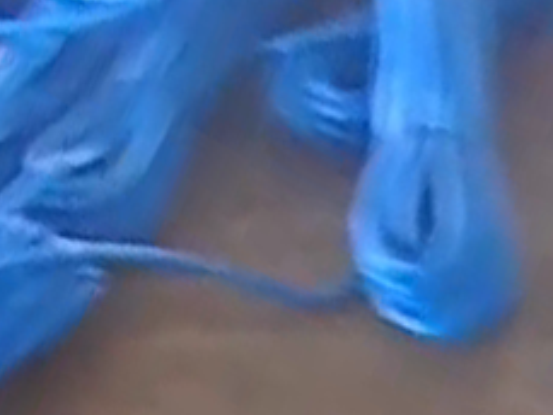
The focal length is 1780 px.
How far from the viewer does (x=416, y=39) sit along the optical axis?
34.02 inches

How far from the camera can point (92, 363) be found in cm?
80.1

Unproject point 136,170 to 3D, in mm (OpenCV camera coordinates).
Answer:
(-67, -18, 844)

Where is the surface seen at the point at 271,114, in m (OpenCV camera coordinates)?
(-0.003, -0.047, 0.893)

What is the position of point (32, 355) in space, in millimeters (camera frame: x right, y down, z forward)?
(-109, 66, 789)

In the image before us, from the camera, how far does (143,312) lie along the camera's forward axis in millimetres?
828

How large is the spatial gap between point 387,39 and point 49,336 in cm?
22.3

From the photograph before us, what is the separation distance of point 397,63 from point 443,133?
0.170 feet

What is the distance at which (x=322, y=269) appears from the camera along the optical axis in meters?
0.860

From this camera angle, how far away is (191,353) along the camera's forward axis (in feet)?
2.694

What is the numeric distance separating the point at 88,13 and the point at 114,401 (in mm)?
238

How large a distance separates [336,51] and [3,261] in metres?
0.213

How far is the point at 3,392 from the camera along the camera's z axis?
774 millimetres

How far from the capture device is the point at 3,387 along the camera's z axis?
0.774 meters

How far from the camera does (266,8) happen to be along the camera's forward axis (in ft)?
3.030

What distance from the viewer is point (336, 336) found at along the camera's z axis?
843 millimetres
